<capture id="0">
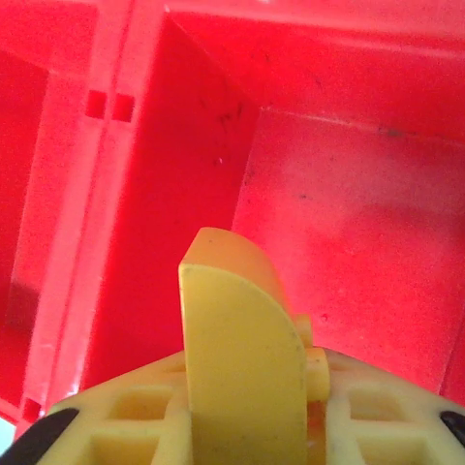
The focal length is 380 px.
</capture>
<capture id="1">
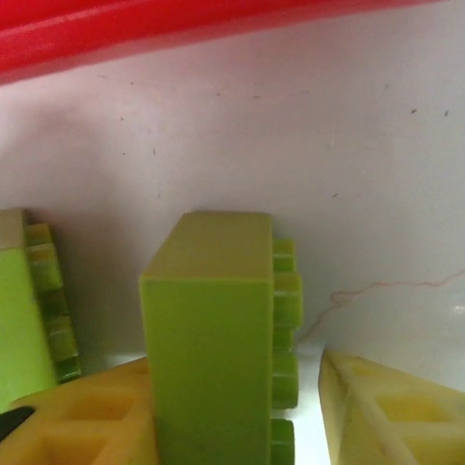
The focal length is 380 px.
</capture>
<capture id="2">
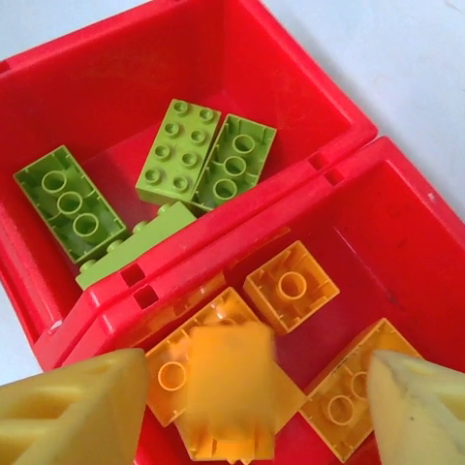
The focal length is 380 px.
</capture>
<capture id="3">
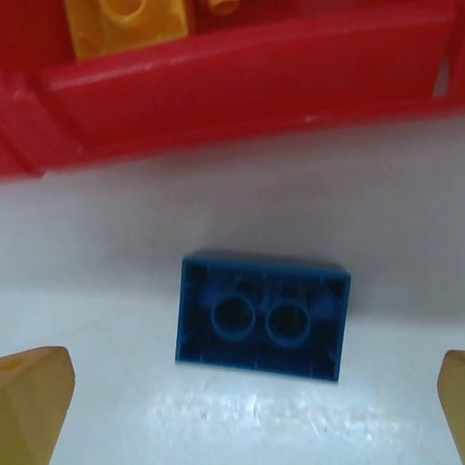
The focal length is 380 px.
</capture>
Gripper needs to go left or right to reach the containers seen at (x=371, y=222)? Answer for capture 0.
right

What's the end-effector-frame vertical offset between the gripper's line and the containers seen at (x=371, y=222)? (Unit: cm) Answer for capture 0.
0.9 up

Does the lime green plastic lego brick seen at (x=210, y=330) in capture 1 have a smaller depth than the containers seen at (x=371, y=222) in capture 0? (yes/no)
Yes

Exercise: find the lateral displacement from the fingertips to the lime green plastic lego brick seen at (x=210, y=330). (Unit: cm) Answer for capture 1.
0.8 left

